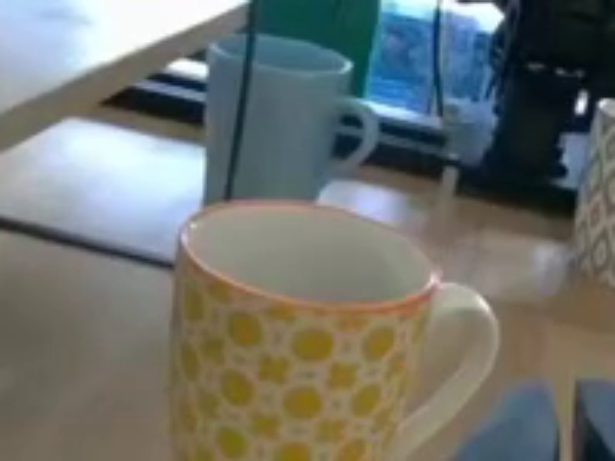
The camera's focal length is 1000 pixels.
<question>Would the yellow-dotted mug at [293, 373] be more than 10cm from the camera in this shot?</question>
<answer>Yep.</answer>
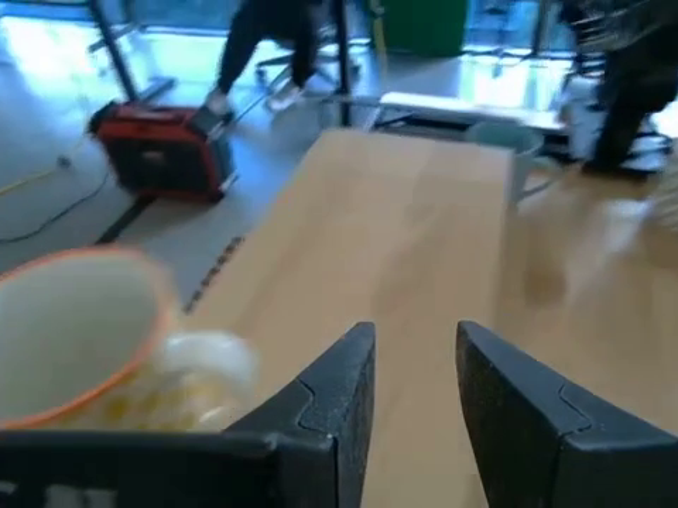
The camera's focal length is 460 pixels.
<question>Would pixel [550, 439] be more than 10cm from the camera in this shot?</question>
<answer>Nope.</answer>
